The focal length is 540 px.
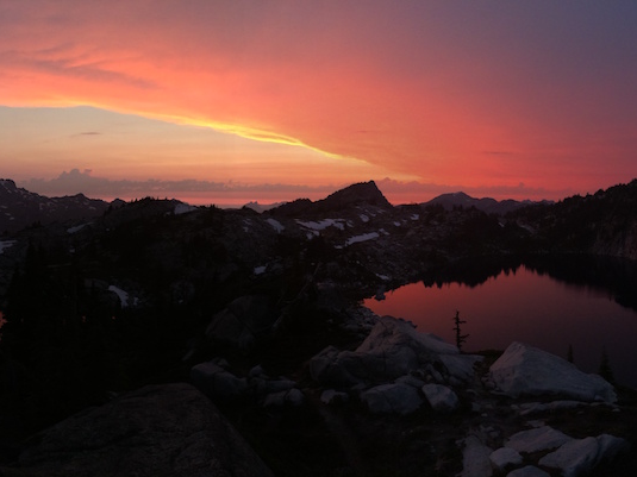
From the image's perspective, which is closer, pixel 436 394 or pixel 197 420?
pixel 197 420

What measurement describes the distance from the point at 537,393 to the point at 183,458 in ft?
108

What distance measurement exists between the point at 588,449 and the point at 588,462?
0.87m

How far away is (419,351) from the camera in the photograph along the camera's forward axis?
52631mm

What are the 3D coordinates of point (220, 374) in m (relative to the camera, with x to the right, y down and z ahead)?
(-8.57, 12.21, 47.71)

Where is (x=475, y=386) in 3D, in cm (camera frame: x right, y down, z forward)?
(1417, 1349, 4746)

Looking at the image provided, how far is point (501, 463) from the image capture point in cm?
2942

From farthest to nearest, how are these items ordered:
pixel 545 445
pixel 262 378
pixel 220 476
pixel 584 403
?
1. pixel 262 378
2. pixel 584 403
3. pixel 545 445
4. pixel 220 476

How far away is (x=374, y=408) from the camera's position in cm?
4203

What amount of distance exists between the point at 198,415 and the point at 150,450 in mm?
3217

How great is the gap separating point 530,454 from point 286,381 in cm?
2365

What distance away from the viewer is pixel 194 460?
22.0m

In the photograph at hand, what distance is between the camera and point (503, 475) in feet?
92.9

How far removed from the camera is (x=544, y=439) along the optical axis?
104 feet

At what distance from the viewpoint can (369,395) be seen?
4317cm

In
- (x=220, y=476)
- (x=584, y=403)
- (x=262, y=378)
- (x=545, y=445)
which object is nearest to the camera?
(x=220, y=476)

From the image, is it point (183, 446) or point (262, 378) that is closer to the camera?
point (183, 446)

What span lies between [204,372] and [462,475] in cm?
2556

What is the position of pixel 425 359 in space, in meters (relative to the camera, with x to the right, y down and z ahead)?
(10.51, 12.09, 51.79)

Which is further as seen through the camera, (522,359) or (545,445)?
(522,359)

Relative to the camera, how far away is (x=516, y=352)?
50.9 m

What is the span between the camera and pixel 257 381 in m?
47.2

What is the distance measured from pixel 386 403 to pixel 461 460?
1000 cm
